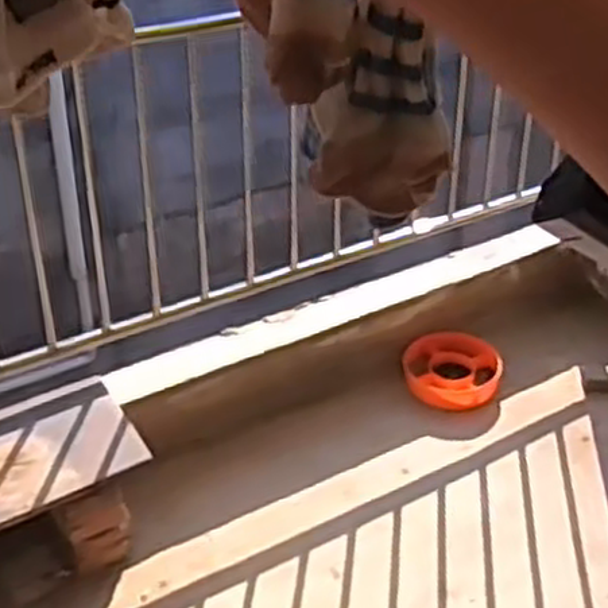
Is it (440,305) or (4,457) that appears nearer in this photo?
(4,457)

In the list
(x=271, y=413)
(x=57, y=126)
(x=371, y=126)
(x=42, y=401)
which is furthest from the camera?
(x=271, y=413)

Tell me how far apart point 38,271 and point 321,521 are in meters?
0.833

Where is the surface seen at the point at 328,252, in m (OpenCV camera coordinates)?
(0.062, -0.133, 2.425)

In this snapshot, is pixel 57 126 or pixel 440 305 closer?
pixel 57 126

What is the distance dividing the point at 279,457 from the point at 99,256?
665 millimetres

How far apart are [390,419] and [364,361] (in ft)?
0.519

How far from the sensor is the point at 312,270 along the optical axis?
7.956 feet

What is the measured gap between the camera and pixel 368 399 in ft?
8.232

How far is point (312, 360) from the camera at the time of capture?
2442 mm

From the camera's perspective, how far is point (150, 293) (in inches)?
87.20

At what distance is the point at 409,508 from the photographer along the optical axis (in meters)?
2.218

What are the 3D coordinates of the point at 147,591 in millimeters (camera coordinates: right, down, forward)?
(-325, 594, 2134)

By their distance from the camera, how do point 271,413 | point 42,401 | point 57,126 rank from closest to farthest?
point 57,126
point 42,401
point 271,413

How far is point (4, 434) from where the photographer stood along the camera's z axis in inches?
81.83

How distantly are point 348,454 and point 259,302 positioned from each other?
0.440m

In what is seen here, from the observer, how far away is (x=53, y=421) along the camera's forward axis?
2.095m

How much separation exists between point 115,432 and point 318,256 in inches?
27.37

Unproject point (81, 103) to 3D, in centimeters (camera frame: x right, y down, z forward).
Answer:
(-45.8, -41.6, 196.6)

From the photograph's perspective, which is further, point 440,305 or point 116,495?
point 440,305

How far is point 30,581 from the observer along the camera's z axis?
2092 millimetres

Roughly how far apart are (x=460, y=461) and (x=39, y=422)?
36.93 inches

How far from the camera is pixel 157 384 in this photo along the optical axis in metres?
2.246
